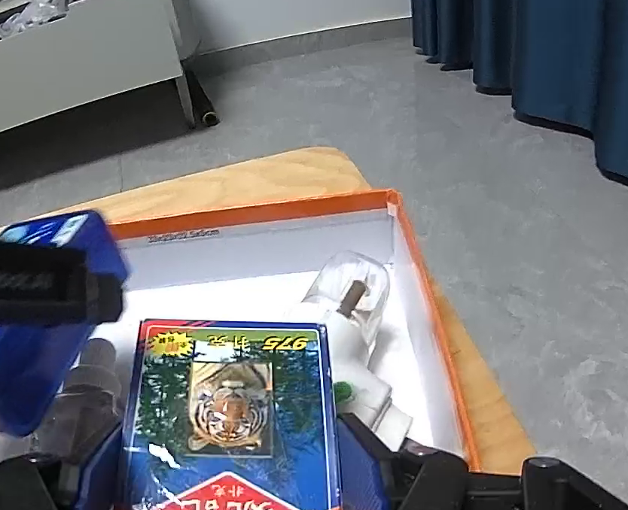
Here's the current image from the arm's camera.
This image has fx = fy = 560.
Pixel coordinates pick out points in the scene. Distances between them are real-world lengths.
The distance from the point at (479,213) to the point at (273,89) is 30.7 inches.
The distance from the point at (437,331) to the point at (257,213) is 4.9 inches.
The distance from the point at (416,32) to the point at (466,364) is 63.5 inches.
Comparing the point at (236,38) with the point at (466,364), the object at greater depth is the point at (236,38).
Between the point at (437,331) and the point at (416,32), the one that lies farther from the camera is the point at (416,32).
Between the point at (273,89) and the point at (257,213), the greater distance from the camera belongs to the point at (273,89).
